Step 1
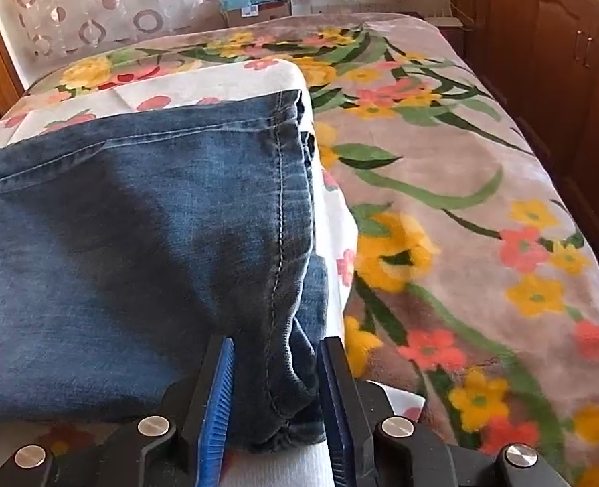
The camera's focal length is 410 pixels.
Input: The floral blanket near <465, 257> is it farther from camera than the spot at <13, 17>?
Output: no
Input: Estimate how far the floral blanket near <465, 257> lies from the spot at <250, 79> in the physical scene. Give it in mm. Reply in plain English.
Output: distance from the spot at <250, 79> to the floral blanket near <465, 257> is roughly 370 millimetres
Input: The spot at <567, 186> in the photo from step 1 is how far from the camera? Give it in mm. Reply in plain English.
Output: From where the picture was taken, the spot at <567, 186> in the photo from step 1 is about 1224 millimetres away.
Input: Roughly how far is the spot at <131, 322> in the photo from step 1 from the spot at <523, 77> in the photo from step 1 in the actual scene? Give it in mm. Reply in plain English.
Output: From the spot at <131, 322> in the photo from step 1 to the spot at <523, 77> in the photo from step 1 it is 1682 millimetres.
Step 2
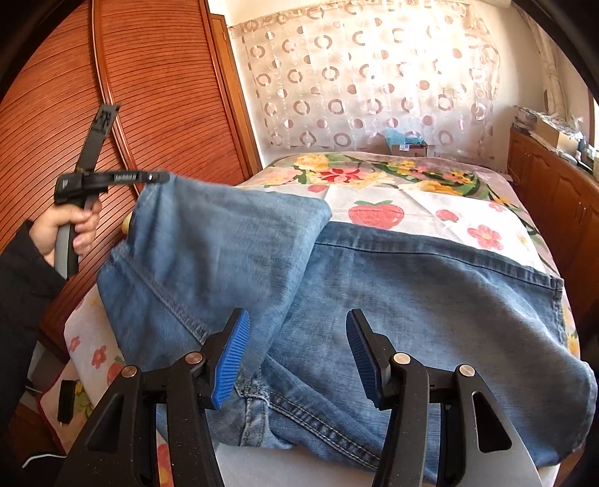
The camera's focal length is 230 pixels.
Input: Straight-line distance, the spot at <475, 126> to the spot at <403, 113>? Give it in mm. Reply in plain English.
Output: The distance from the spot at <475, 126> to the spot at <403, 113> is 656 millimetres.
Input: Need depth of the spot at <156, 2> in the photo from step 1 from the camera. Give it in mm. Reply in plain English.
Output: Relative to the camera, the spot at <156, 2> in the photo from step 1 sits at a depth of 1798 millimetres.
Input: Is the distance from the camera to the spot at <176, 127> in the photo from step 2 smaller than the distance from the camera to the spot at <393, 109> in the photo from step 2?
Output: yes
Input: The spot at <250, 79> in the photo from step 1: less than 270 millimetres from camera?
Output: no
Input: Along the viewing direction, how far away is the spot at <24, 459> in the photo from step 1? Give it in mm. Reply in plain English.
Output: The depth of the spot at <24, 459> in the photo from step 1 is 61 millimetres.
